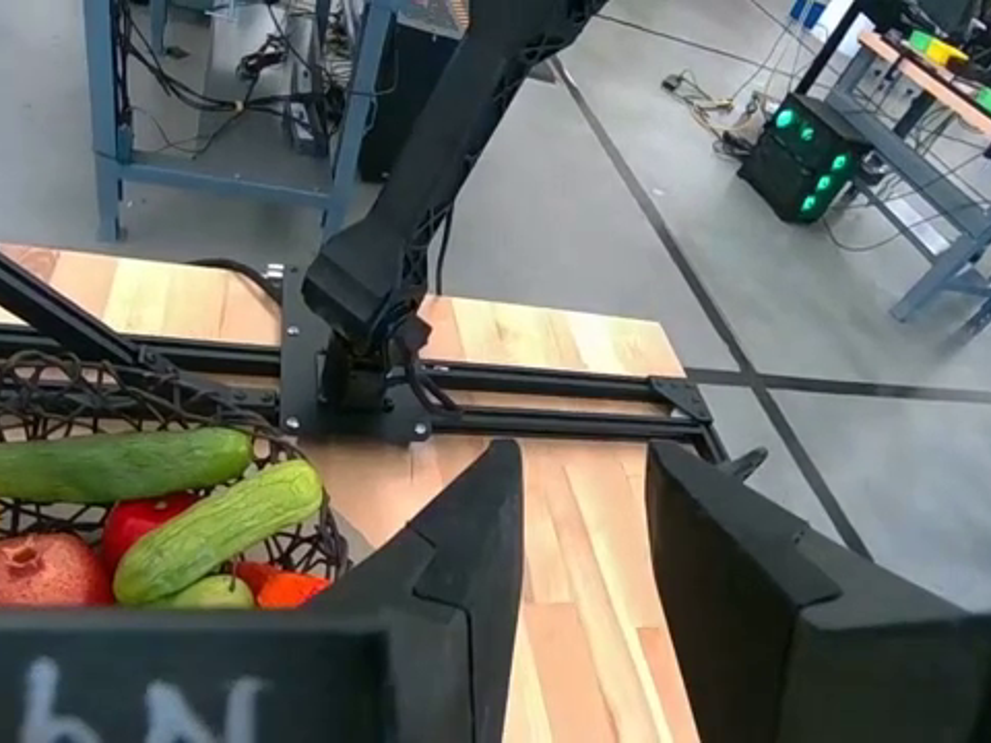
If a curtain were drawn across the photo starting from the right edge, would the red pomegranate-like fruit near (40, 568) be hidden before the centre is?
No

After mirroring the image top-to-bottom, is the red pomegranate-like fruit near (40, 568) on the left or right side?
Left

